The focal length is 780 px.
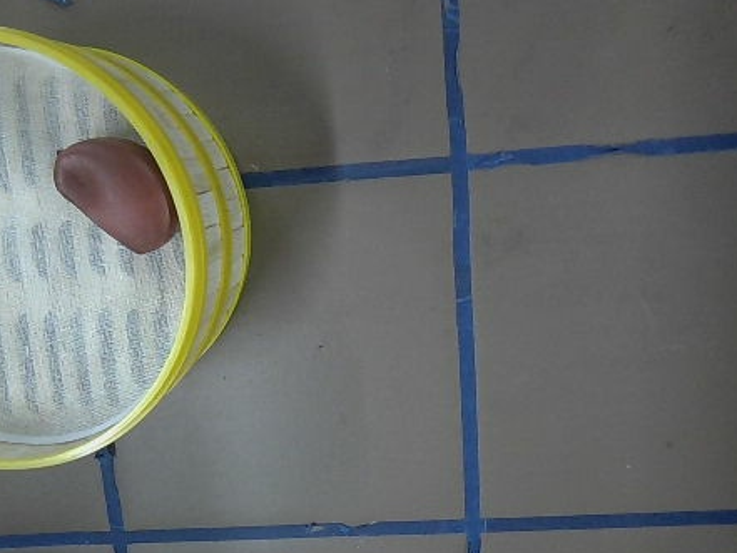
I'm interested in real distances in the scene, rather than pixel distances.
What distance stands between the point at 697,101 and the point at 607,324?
5.50 inches

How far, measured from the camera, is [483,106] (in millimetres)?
466

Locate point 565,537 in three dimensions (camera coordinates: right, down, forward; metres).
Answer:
(0.130, 0.172, 0.511)

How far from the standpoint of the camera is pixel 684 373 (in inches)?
19.24

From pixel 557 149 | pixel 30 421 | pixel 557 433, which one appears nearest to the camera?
pixel 30 421

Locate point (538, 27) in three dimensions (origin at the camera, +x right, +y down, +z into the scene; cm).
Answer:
(9.7, -14.3, 45.7)

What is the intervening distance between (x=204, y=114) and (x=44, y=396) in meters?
0.19

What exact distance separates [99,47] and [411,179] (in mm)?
206

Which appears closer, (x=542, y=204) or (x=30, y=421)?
(x=30, y=421)

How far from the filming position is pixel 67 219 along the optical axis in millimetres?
403

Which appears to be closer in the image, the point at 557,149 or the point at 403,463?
the point at 557,149

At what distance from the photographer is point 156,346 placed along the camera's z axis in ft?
1.34

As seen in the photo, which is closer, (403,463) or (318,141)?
(318,141)

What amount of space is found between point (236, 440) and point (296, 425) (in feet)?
0.14

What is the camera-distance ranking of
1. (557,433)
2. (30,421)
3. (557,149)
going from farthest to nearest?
(557,433) > (557,149) > (30,421)

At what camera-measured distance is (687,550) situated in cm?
50.9

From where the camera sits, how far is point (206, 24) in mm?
466

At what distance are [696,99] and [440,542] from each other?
12.49 inches

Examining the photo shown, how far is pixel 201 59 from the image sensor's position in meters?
0.47

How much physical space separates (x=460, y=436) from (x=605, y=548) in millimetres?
123

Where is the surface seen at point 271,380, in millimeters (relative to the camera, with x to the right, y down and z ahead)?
(-63, 67, 502)

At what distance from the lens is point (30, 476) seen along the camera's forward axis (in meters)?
0.52

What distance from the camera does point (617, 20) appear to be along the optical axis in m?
0.45
